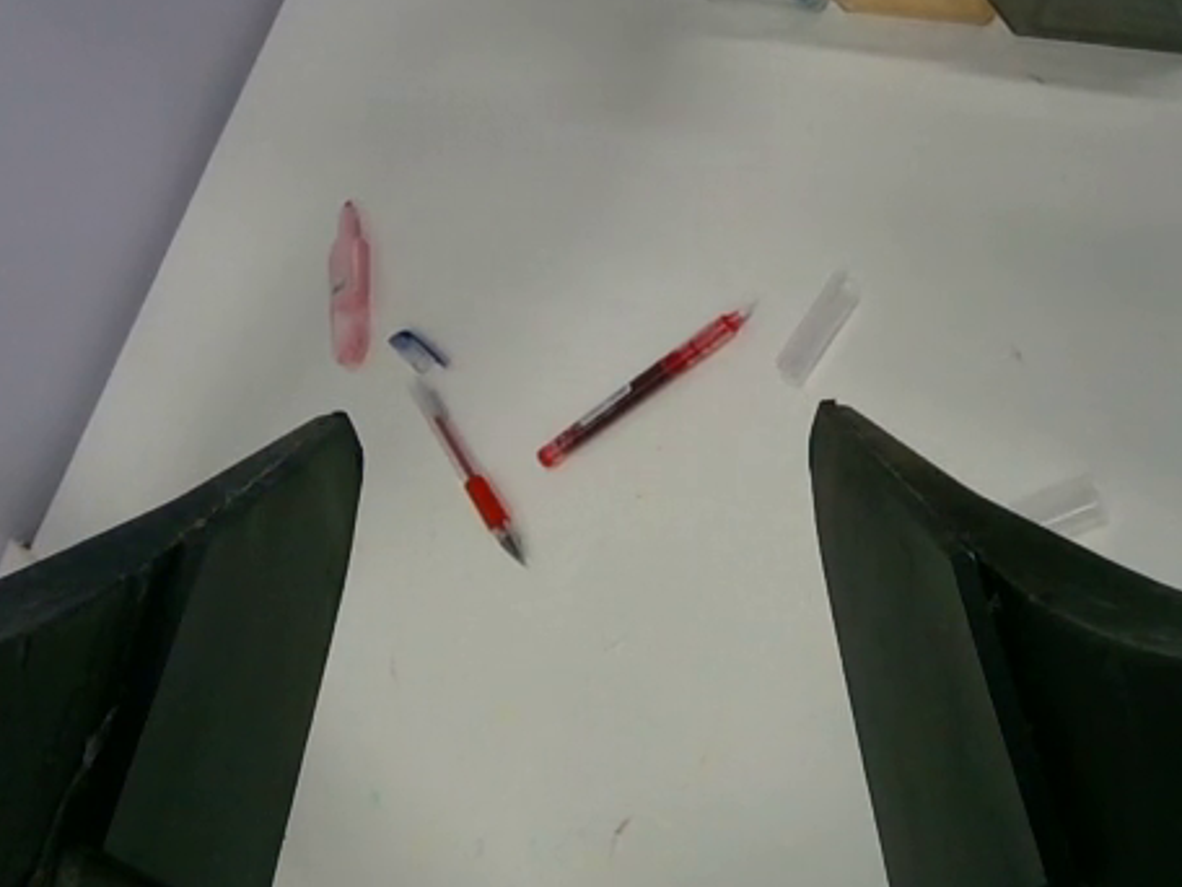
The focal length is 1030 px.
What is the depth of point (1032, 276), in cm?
35.0
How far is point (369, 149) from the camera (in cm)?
65.7
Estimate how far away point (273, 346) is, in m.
0.65
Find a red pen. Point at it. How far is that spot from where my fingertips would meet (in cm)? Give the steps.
Where the fingertips would meet: at (583, 431), depth ≈ 14.9 cm
Red pen: at (727, 328), depth ≈ 42.0 cm
Ahead = object depth - fingertip depth = 42.0 - 14.9 = 27.1 cm
Right of the fingertips ≈ 4.9 cm
Down from the fingertips ≈ -0.7 cm
Distance = sqrt(ahead^2 + right^2 + down^2) = sqrt(27.1^2 + 4.9^2 + (-0.7)^2) = 27.5 cm
